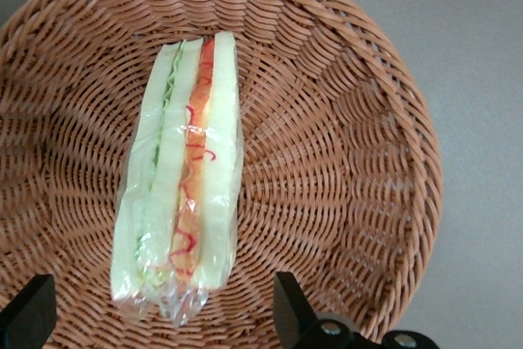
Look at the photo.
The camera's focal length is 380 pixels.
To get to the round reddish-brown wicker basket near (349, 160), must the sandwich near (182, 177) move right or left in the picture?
right

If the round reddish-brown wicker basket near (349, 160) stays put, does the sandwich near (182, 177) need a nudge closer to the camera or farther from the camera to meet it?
farther

